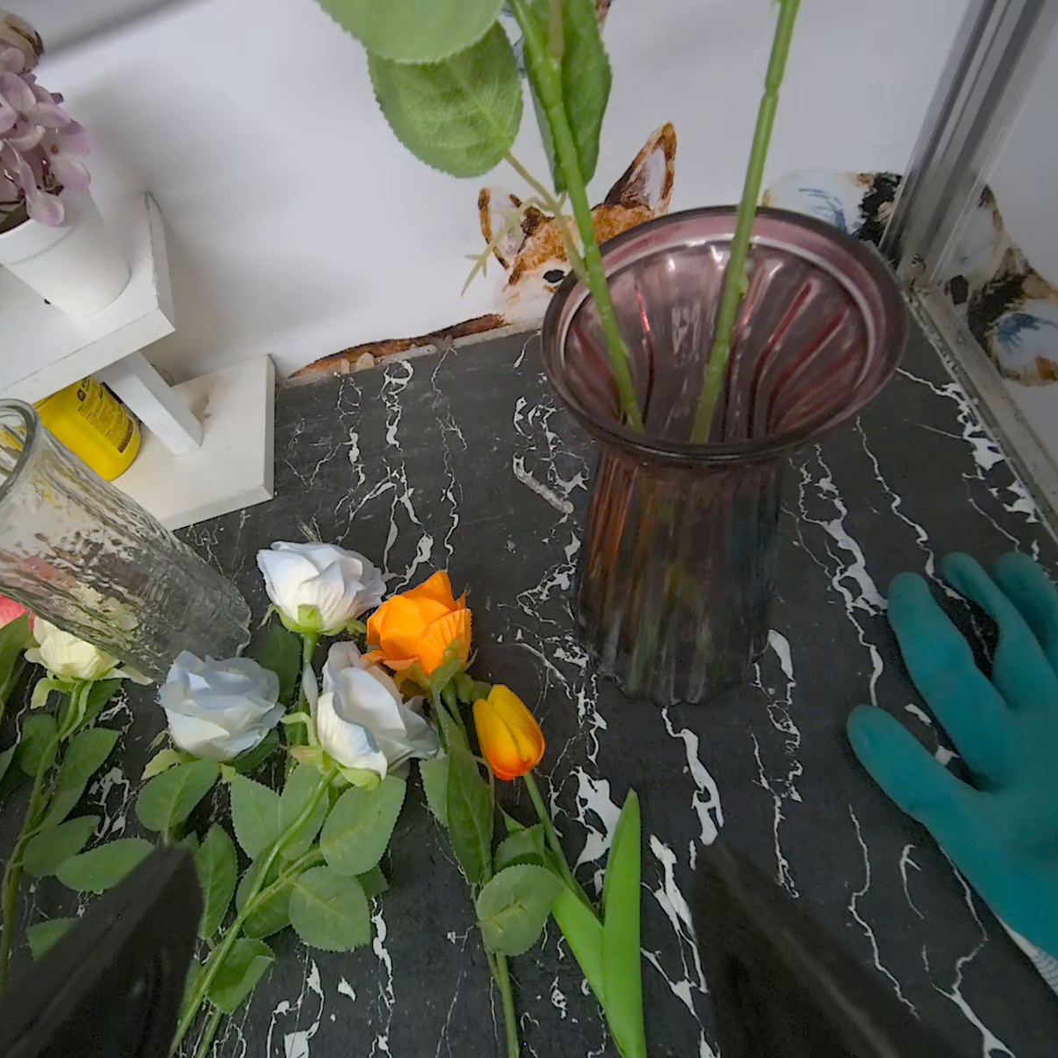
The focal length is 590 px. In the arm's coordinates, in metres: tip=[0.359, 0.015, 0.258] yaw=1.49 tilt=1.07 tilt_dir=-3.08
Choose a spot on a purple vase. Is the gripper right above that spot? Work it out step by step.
Purple vase: at (680, 566)
Going straight down, the gripper lands at: (571, 933)
Offset right in the image ≈ 0.062 m
Offset up in the image ≈ 0.108 m
Image right, in the arm's axes = (cos(yaw), sin(yaw)) = (cos(1.49), sin(1.49)) = (0.081, 0.997)
Image up, in the arm's axes = (-sin(yaw), cos(yaw)) = (-0.997, 0.081)
Move = offset right * image right + offset up * image up = 0.062 * (0.081, 0.997) + 0.108 * (-0.997, 0.081) = (-0.103, 0.071) m
New position = tip + move = (0.359, 0.015) + (-0.103, 0.071) = (0.256, 0.086) m
Length of the move = sqrt((-0.103)^2 + 0.071^2) = 0.125 m
Lined up (within 0.02 m)? 0.125 >= 0.02, so no
